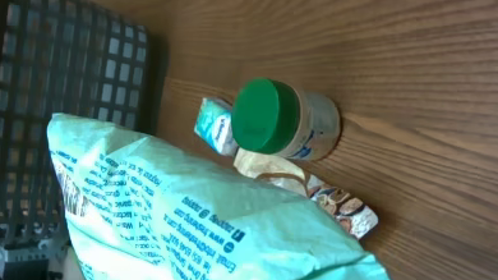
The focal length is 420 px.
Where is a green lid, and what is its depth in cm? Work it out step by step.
Location: (266, 108)
Opposite edges: (258, 151), (273, 81)
Apparent size = √((273 − 258)² + (151 − 81)²) = 72 px
Actual size ≈ 6.0 cm
Depth = focal length × actual size / apparent size = 420 × 6.0 / 72 = 35.0 cm
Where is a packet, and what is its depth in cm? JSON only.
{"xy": [197, 238], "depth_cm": 7.6}
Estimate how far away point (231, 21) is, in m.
0.56
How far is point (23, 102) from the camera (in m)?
0.59
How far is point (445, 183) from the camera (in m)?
0.31
